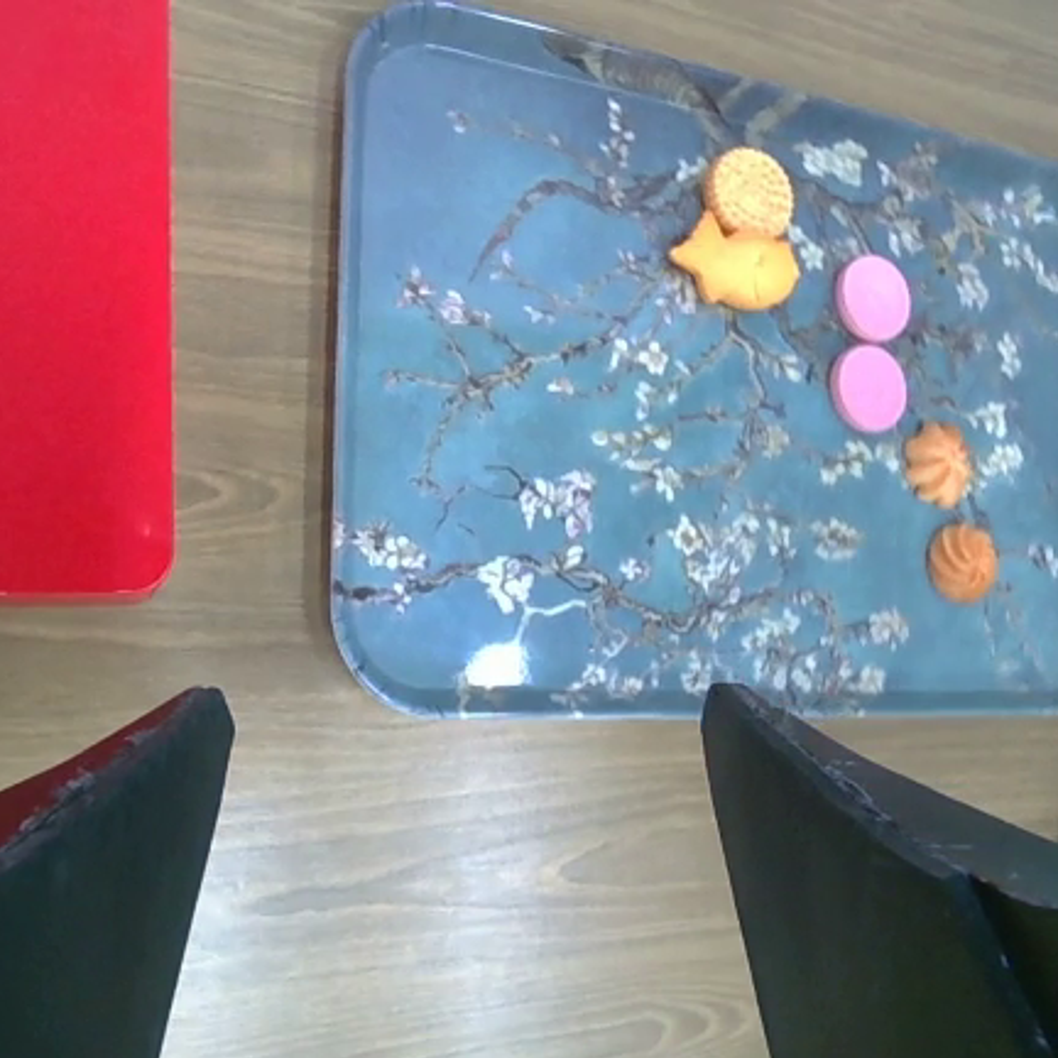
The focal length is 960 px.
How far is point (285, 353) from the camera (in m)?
0.396
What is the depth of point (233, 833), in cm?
37.5
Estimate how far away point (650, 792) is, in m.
0.439
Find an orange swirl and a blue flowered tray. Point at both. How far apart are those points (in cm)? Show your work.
Orange swirl: at (963, 562), depth ≈ 49.1 cm
Blue flowered tray: at (608, 508), depth ≈ 43.5 cm
Offset in the image plane ≈ 19.2 cm
Depth offset = 49.1 - 43.5 = 5.6 cm
Total distance = √(offset in the image plane² + depth offset²) = √(19.2² + 5.6²) = 20.0 cm
